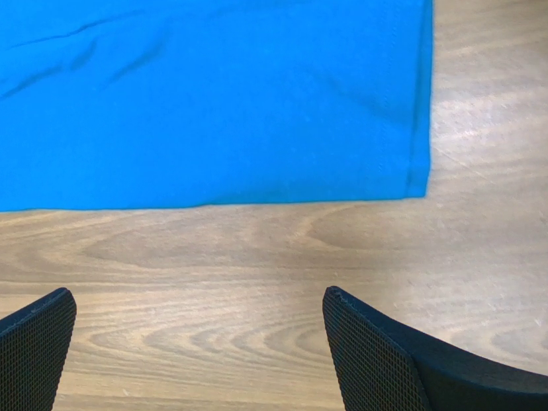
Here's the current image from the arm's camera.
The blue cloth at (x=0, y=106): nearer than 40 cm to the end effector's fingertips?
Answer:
yep
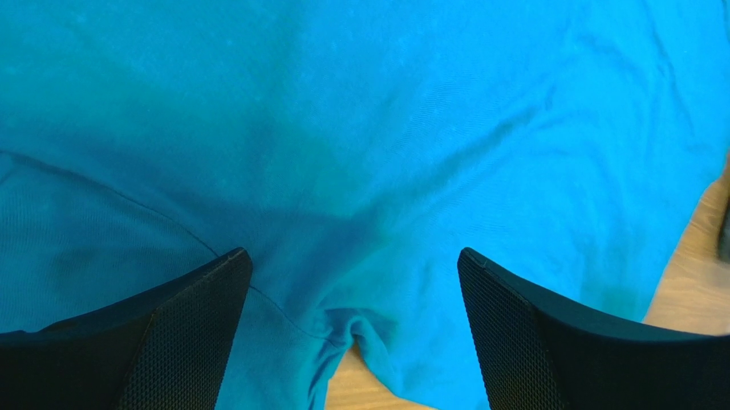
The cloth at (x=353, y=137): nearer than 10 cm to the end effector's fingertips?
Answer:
yep
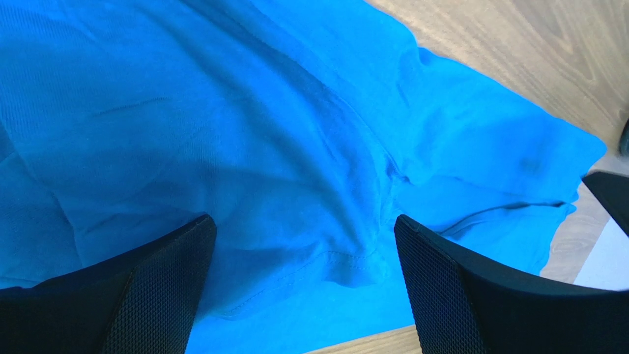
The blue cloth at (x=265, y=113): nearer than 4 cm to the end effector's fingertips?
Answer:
nope
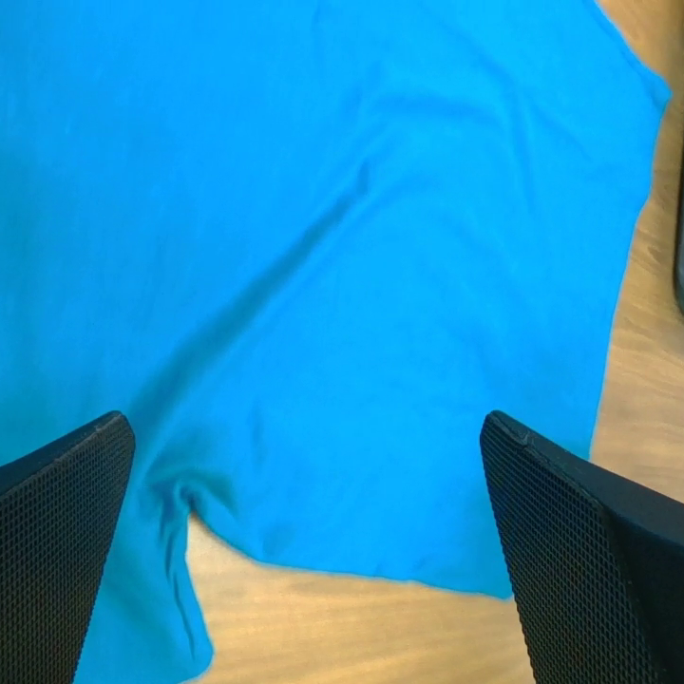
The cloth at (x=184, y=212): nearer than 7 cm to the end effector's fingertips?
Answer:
nope
